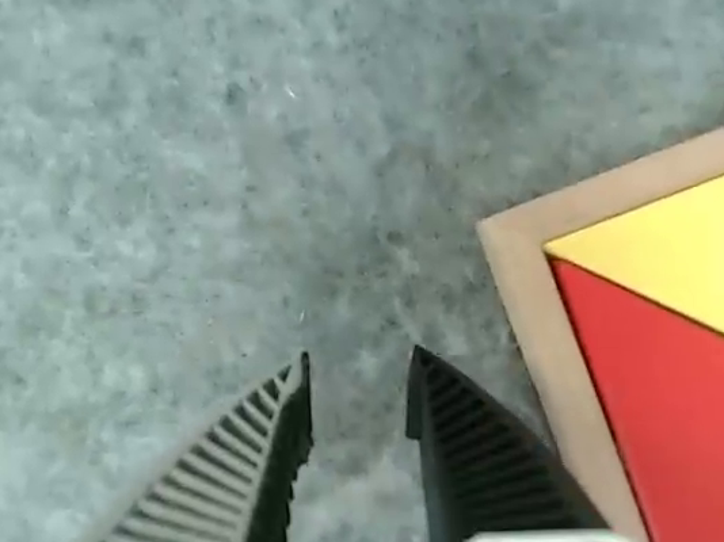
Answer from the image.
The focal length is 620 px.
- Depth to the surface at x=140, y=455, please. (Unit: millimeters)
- 132 millimeters
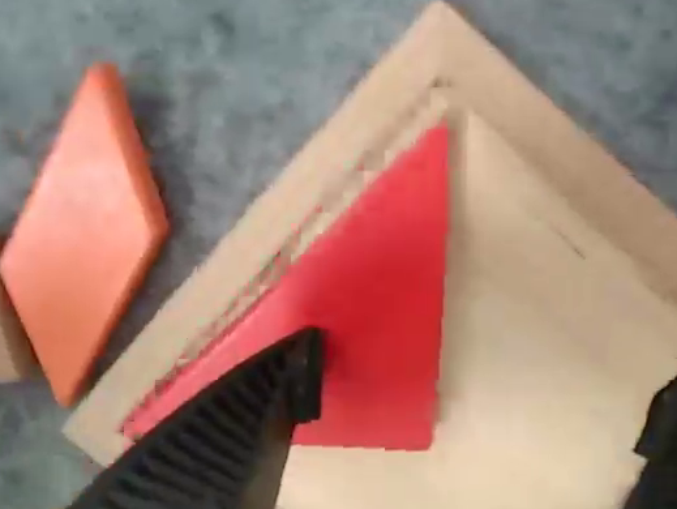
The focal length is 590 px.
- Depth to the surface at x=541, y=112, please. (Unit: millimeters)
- 119 millimeters
